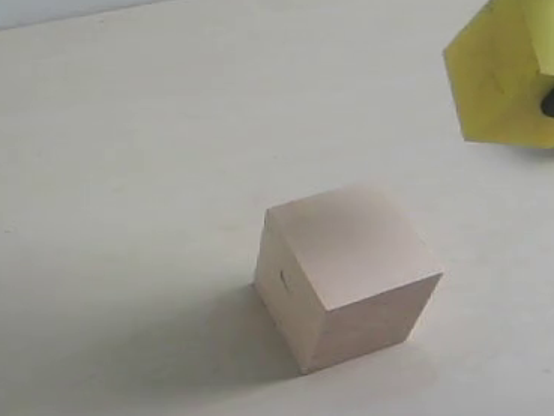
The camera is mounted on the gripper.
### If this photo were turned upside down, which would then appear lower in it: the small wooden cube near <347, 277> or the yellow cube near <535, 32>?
the yellow cube

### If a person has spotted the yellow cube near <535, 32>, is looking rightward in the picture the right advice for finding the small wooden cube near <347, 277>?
no

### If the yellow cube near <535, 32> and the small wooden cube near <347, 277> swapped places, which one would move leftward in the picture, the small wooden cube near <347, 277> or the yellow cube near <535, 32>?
the yellow cube

